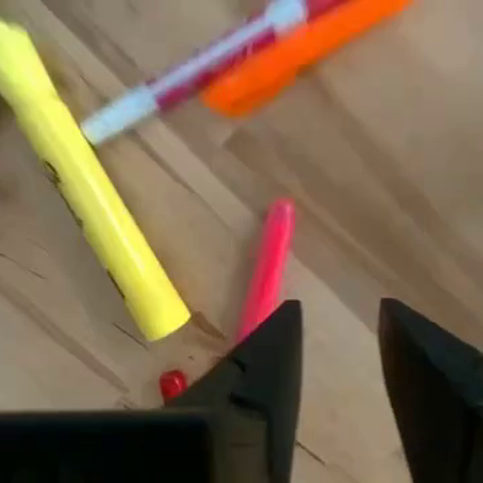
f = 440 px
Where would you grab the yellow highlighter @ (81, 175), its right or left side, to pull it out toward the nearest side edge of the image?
Left
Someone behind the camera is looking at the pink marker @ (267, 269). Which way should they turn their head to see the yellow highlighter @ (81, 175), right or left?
Left
